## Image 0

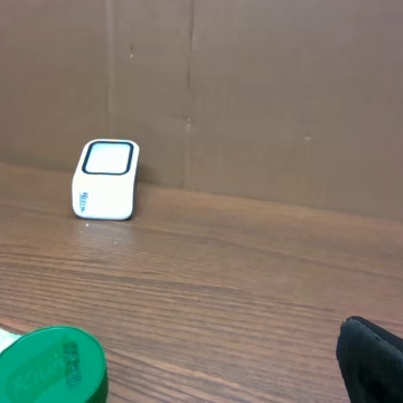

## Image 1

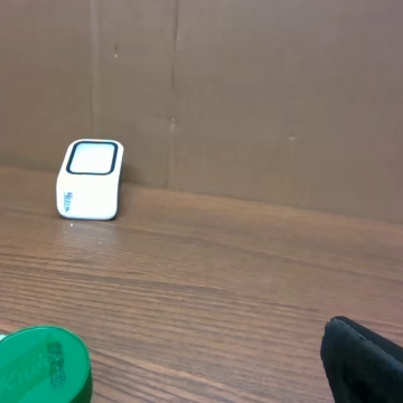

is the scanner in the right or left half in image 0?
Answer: Left.
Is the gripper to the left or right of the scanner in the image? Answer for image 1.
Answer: Right.
